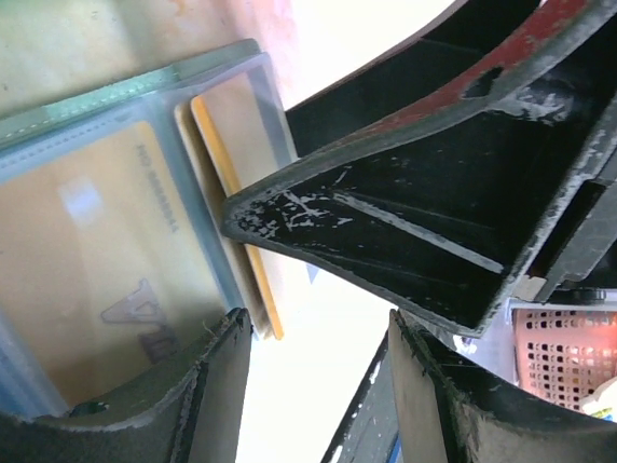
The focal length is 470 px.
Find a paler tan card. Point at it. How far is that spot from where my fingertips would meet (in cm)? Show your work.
Where the fingertips would meet: at (318, 319), depth: about 14.9 cm
Paler tan card: at (77, 243), depth: about 11.0 cm
Forward = object depth - fingertip depth = 11.0 - 14.9 = -3.9 cm
Right of the fingertips: about -5.7 cm
Down from the fingertips: about -2.3 cm
Straight-line distance = sqrt(forward^2 + right^2 + down^2) = sqrt((-3.9)^2 + (-5.7)^2 + (-2.3)^2) = 7.3 cm
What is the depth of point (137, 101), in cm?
12.6
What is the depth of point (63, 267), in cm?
10.7
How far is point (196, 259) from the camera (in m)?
0.143
